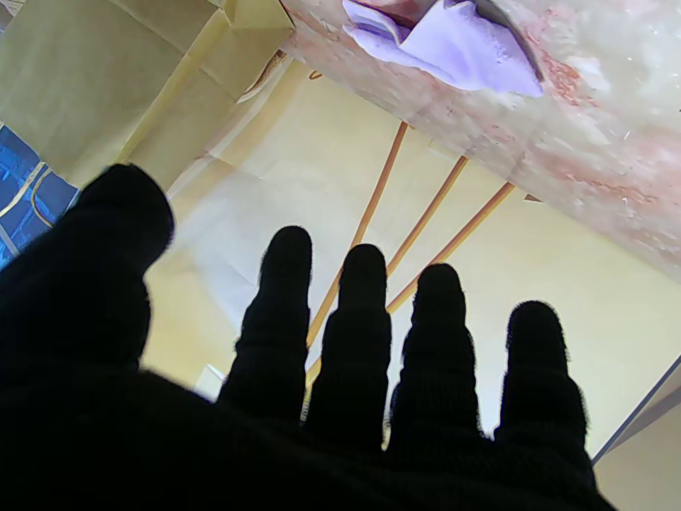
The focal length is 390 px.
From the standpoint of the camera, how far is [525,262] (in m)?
0.460

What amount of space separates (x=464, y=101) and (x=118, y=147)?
31.5 centimetres

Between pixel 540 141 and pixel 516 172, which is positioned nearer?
pixel 540 141

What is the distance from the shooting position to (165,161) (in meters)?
0.415

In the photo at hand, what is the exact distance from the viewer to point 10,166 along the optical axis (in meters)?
0.590

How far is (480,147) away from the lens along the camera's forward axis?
413mm

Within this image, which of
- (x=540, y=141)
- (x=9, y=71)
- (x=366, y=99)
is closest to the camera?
(x=540, y=141)

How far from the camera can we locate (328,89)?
589 mm

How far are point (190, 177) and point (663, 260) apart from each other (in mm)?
606

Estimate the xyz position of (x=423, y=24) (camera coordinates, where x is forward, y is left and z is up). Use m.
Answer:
(0.237, -0.051, 0.141)

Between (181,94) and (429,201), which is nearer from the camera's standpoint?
(181,94)

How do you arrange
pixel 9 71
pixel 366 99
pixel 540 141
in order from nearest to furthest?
pixel 540 141 < pixel 9 71 < pixel 366 99

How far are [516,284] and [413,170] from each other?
0.193 metres

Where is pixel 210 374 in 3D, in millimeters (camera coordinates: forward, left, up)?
(527, 180, -163)

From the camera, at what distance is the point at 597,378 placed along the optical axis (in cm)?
42.3

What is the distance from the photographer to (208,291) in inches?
21.92

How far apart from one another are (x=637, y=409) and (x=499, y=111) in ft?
1.114

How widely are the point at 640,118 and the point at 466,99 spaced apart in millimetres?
141

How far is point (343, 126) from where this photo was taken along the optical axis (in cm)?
57.3

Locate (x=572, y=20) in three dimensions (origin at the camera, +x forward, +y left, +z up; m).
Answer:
(0.186, -0.111, 0.112)

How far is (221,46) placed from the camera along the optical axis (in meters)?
0.391

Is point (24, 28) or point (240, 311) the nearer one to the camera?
point (24, 28)

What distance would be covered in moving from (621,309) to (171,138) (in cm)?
51.0
